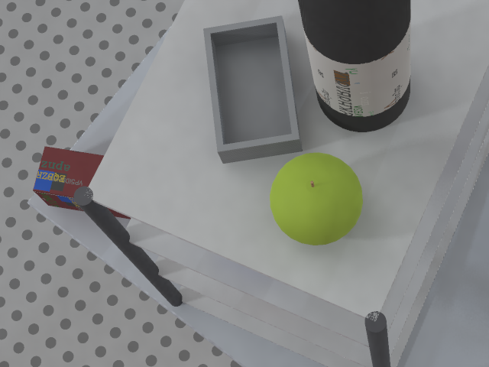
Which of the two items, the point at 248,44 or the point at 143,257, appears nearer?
the point at 248,44

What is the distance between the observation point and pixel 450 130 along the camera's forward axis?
1.051m

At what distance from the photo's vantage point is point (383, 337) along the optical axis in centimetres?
103.9

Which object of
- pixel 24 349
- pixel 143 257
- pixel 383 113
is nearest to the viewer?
pixel 383 113

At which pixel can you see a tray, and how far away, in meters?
(252, 90), 1.087 meters

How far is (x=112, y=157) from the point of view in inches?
42.85

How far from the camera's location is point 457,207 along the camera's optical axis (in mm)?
1492

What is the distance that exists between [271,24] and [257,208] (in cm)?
17.4

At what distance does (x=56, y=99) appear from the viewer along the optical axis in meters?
2.544

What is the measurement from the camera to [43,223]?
2.456 metres

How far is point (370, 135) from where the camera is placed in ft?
3.478

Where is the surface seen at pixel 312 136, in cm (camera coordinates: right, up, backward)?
(6.3, 4.4, -106.8)

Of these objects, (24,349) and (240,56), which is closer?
(240,56)

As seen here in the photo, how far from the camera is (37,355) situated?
7.767 ft

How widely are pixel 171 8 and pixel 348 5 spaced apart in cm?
177.6

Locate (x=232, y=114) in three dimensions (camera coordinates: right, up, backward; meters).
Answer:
(-0.011, 0.065, -1.082)

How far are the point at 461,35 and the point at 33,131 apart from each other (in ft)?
5.236

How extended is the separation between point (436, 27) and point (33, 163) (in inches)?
61.44
